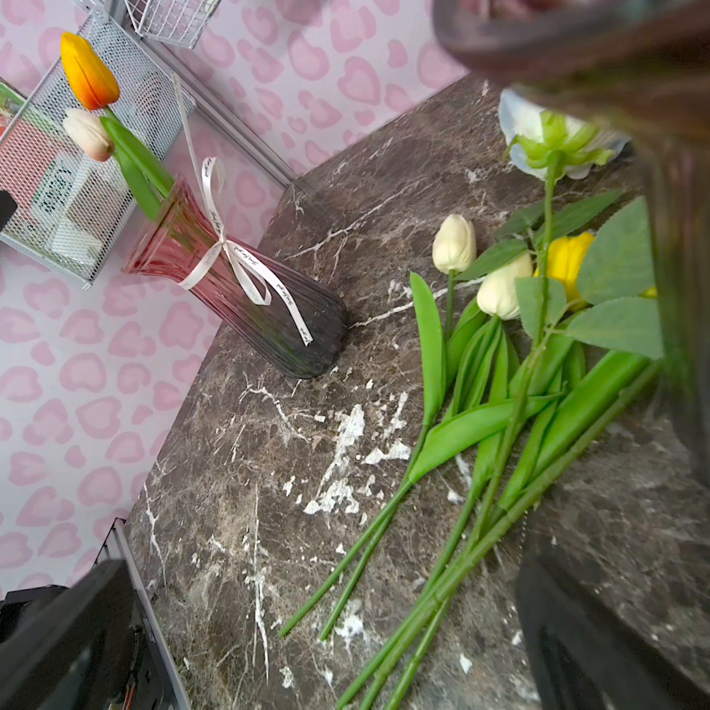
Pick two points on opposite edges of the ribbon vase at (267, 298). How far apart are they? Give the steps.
Real size ~ 20.7 cm
Endpoints: (154, 226), (342, 346)
Size in pixels = sqrt((342 - 154)**2 + (346 - 226)**2) = 223 px
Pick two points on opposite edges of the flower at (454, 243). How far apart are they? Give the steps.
Real size ~ 4.6 cm
Endpoints: (454, 213), (454, 270)
Size in pixels = 270 - 213 = 57 px
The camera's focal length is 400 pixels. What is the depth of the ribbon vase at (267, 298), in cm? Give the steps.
Distance = focal length * real size / size in pixels = 400 * 20.7 / 223 = 37.1 cm
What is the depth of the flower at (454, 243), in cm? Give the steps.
Distance = focal length * real size / size in pixels = 400 * 4.6 / 57 = 32.3 cm
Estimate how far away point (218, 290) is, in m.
0.372
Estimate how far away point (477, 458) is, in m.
0.256
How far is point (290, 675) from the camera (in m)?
0.299
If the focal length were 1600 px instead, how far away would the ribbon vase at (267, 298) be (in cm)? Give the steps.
Distance = focal length * real size / size in pixels = 1600 * 20.7 / 223 = 148.5 cm
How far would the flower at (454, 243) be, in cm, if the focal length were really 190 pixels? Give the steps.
Distance = focal length * real size / size in pixels = 190 * 4.6 / 57 = 15.3 cm
